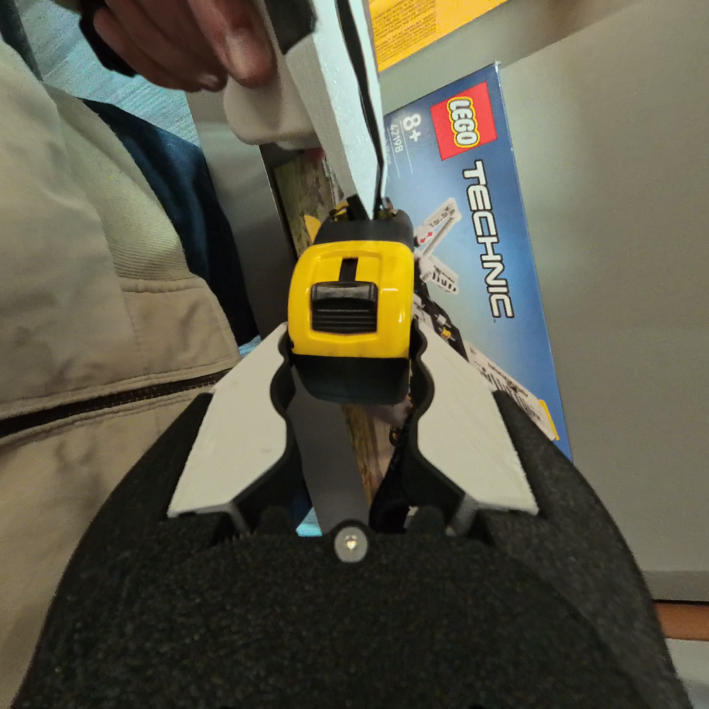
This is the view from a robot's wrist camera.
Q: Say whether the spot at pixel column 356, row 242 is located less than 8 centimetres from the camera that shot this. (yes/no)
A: no
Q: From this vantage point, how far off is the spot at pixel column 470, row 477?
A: The depth is 6.6 centimetres.
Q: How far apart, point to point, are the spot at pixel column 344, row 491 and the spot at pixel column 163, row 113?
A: ~146.9 centimetres
